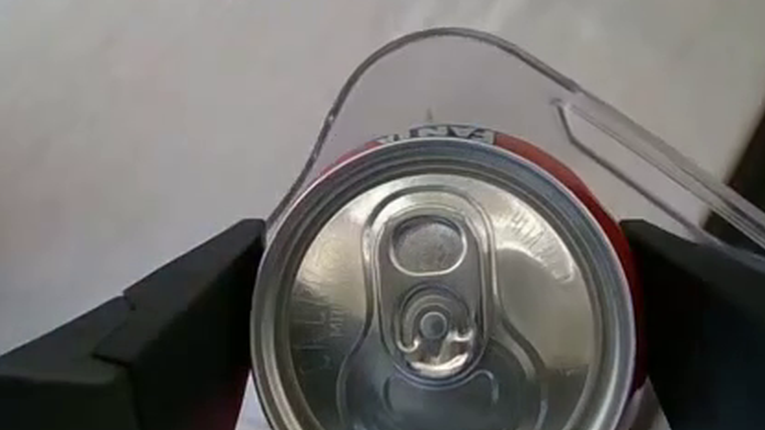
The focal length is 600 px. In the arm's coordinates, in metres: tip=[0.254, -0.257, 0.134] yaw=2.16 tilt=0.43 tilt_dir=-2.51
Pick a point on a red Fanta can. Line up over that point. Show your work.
Red Fanta can: at (440, 307)
Spot straight below the gripper: (452, 250)
Gap right in the image ≈ -0.003 m
Gap up in the image ≈ -0.006 m
Image right, in the arm's axes = (cos(yaw), sin(yaw)) = (cos(2.16), sin(2.16)) = (-0.556, 0.831)
Image up, in the arm's axes = (-sin(yaw), cos(yaw)) = (-0.831, -0.556)
Move = gap right × image right + gap up × image up = -0.003 × (-0.556, 0.831) + (-0.006) × (-0.831, -0.556) = (0.007, 0.001) m
Goal = tip + move = (0.254, -0.257) + (0.007, 0.001) = (0.261, -0.256) m
Length of the move = √(0.007² + 0.001²) = 0.007 m
Already lined up (within 0.02 m)? 0.007 < 0.02, so yes
